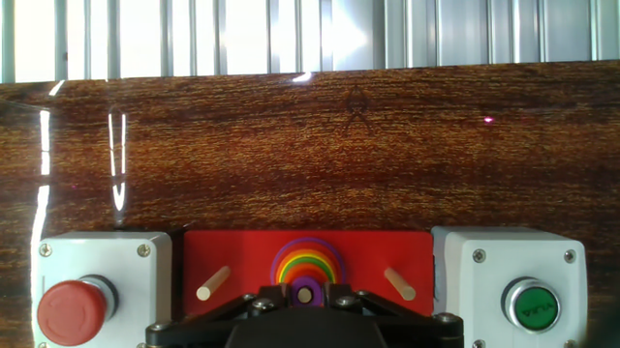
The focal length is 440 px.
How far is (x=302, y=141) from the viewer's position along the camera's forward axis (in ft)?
1.074

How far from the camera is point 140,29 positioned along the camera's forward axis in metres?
0.331

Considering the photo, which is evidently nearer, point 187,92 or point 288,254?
point 288,254

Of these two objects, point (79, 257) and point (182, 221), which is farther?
point (182, 221)

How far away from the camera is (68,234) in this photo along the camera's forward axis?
0.884 feet

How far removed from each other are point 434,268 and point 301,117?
0.478ft

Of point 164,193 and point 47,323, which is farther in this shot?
point 164,193

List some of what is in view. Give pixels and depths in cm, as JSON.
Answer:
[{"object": "wider rainbow discs", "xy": [306, 267], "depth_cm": 27.1}, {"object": "Hanoi block", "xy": [305, 294], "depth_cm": 25.5}]

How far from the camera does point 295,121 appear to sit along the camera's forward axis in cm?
32.7

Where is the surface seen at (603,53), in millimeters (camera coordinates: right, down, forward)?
(218, -88, 329)

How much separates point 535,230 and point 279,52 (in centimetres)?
21.8

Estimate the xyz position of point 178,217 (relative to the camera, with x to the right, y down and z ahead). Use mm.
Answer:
(-100, 36, 327)

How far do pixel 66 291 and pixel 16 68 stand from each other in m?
0.196

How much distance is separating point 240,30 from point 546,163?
0.818 ft

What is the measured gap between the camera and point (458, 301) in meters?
0.258

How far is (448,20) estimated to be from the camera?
1.084 feet

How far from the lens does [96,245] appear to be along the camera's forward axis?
258 mm

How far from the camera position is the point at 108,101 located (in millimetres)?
328
